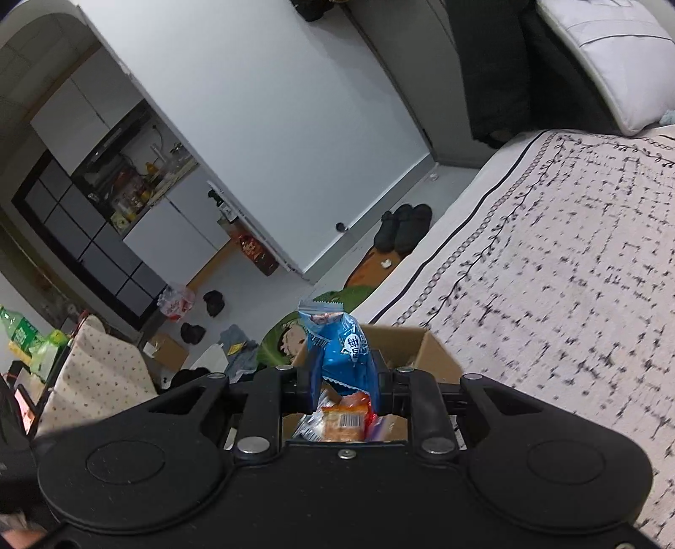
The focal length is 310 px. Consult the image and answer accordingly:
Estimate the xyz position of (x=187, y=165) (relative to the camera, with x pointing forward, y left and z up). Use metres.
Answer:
(2.069, 1.198, 0.854)

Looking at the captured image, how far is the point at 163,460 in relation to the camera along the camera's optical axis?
0.147 feet

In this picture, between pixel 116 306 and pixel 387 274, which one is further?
pixel 116 306

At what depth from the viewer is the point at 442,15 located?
0.799 meters

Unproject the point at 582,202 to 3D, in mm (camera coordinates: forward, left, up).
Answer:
(324, -316, 101)

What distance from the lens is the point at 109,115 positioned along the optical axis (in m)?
1.675

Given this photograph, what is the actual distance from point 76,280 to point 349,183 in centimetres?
272.3

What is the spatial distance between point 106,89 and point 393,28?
2168 millimetres

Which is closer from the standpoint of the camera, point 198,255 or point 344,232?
point 344,232

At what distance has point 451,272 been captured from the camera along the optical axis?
1.296 feet

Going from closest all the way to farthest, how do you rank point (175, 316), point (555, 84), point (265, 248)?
point (555, 84) → point (265, 248) → point (175, 316)

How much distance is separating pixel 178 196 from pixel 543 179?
2334 mm

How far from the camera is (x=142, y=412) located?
0.059 meters

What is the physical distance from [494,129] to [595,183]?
238 mm

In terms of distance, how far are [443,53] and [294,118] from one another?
67.0cm

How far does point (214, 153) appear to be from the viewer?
1.086m

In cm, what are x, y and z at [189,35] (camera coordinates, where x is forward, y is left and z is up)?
(84.4, 61.3, 95.2)

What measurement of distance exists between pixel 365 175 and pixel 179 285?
66.76 inches

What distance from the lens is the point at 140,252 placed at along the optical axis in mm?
2054

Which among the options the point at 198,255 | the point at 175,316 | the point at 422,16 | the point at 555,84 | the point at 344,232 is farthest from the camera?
the point at 198,255

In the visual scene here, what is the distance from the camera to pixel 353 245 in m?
1.466

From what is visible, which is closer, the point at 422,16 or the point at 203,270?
the point at 422,16

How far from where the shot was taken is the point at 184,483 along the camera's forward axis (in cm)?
4.1
